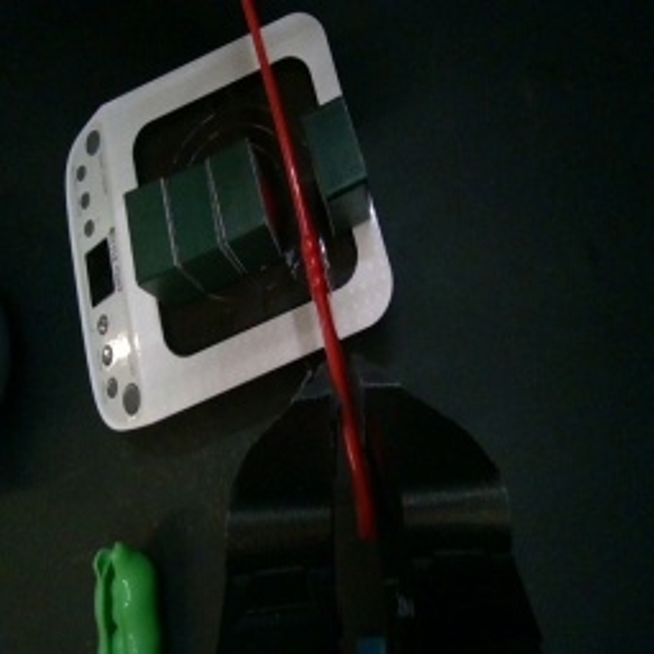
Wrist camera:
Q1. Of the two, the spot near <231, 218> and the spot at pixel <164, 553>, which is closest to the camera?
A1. spot near <231, 218>

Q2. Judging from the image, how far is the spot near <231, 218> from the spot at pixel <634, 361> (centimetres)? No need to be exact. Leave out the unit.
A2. 22

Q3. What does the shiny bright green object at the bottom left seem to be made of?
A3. Plastic

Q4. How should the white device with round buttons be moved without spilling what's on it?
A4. Keep it level

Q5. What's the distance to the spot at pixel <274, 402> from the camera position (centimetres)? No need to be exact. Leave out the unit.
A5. 24

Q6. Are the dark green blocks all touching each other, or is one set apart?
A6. One is set apart

